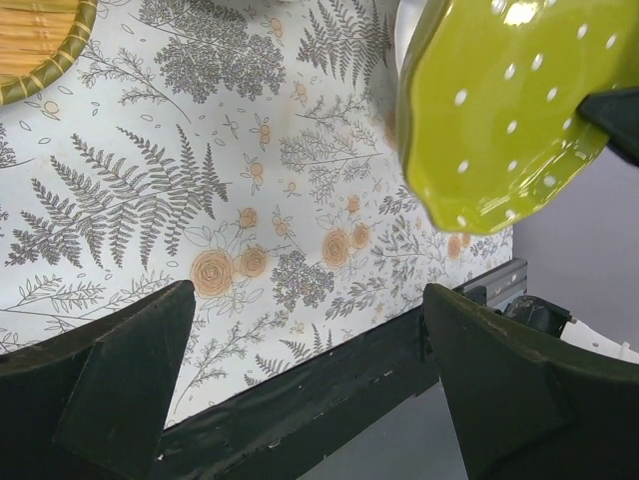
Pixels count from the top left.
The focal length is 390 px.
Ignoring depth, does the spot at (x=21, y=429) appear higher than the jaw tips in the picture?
no
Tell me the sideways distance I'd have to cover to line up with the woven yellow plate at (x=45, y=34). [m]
0.153 metres to the left
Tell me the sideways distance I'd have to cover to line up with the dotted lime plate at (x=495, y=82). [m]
0.102 metres to the right
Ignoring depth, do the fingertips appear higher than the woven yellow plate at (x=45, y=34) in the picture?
no
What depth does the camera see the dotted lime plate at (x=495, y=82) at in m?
0.214 metres
